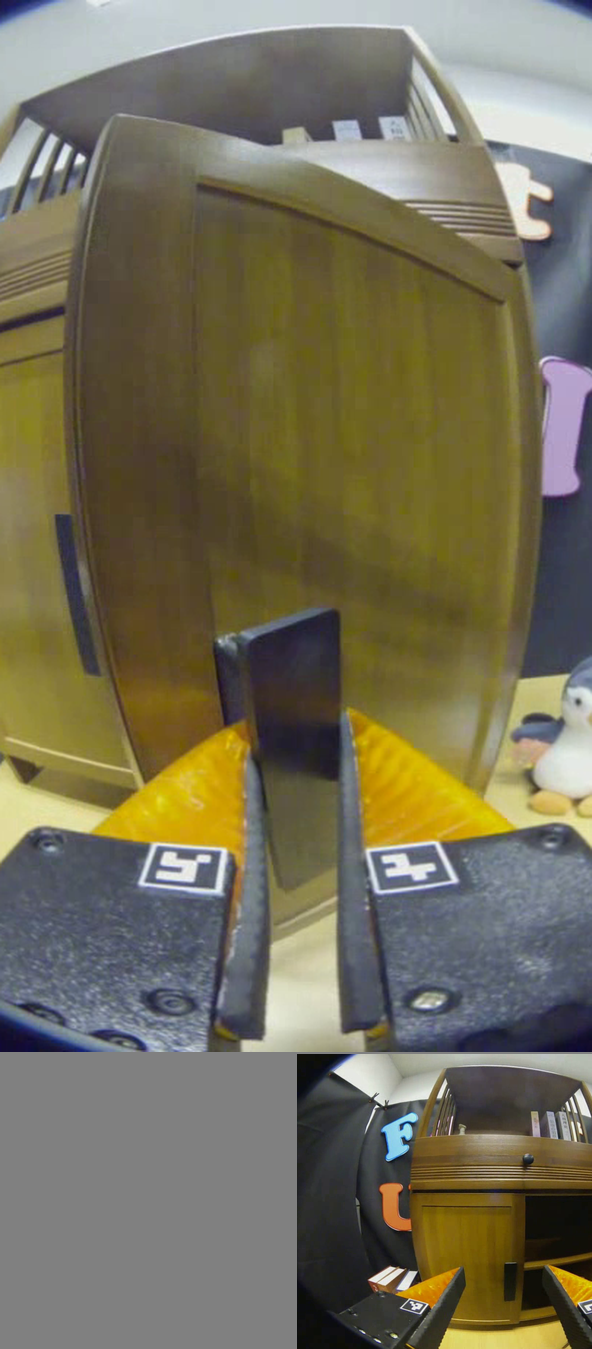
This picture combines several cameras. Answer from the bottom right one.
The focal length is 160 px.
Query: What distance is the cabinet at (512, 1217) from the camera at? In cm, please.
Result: 31.6
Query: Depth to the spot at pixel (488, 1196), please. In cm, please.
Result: 32.3
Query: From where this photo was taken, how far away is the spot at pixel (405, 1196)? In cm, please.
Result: 83.6
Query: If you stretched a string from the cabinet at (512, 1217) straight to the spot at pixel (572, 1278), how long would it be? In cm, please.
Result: 24.5
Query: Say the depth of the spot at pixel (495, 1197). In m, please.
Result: 0.320
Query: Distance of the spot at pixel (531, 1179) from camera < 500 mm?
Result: yes
